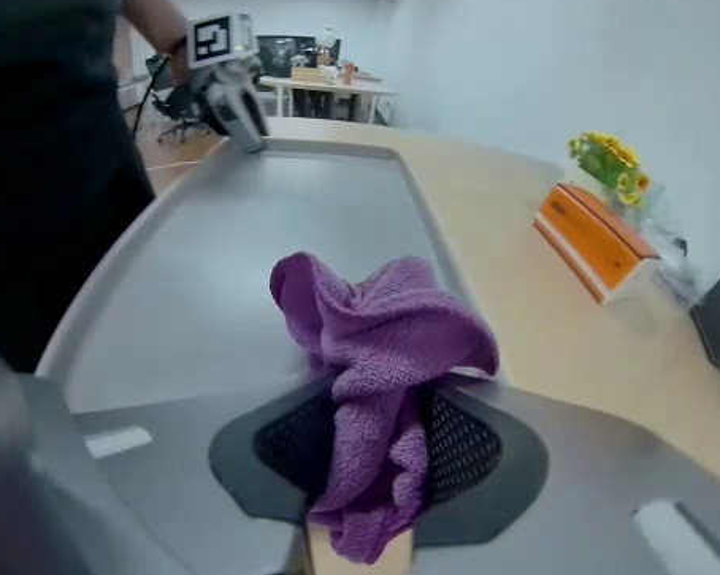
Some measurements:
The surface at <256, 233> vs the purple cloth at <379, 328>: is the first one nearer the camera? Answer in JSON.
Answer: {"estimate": false}
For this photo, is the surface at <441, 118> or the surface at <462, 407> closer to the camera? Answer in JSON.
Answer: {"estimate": "surface at <462, 407>"}
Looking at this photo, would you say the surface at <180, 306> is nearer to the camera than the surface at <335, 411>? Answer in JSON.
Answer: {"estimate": false}
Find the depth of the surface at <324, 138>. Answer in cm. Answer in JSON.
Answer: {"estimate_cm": 40.4}
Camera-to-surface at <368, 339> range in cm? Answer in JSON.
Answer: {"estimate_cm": 9.0}
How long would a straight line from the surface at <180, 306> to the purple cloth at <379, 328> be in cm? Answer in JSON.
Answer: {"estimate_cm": 13.6}
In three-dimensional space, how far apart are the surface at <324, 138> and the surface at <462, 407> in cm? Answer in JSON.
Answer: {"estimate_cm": 47.6}
